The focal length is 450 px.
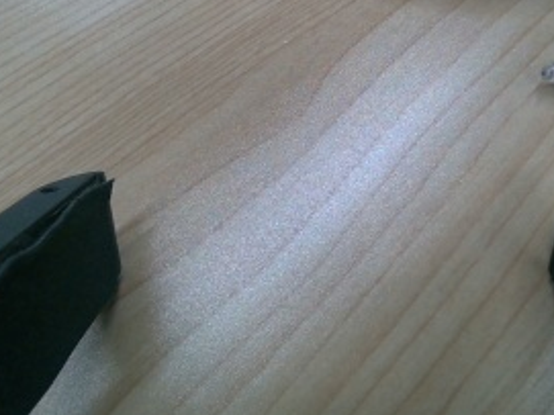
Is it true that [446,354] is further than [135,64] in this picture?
No

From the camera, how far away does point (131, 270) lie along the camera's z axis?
0.322 feet

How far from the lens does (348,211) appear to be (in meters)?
0.101

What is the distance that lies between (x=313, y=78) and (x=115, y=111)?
0.051 metres

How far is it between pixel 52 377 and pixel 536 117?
117 mm

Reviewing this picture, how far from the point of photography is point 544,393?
0.084m

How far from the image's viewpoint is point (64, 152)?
110mm

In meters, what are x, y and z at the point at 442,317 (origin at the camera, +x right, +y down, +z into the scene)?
(0.035, 0.023, 0.091)

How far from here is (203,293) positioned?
0.313 ft

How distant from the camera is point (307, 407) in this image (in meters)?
0.086

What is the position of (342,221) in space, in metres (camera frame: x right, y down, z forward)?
(0.015, 0.003, 0.100)

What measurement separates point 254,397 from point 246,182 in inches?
1.81

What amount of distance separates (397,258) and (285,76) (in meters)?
0.055

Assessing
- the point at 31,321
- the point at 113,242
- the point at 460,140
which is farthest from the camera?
the point at 460,140

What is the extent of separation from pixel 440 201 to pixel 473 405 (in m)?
0.043

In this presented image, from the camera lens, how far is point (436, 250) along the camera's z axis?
0.316 feet

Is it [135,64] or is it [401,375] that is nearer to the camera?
[401,375]

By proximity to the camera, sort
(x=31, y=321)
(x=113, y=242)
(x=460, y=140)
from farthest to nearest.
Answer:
1. (x=460, y=140)
2. (x=113, y=242)
3. (x=31, y=321)

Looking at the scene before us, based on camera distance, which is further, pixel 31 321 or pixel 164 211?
pixel 164 211

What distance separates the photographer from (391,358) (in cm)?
8.9

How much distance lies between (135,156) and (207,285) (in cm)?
3.7

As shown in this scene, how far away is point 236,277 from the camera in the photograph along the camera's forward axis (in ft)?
0.317

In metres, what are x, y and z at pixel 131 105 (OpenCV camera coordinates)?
(-0.036, -0.026, 0.114)
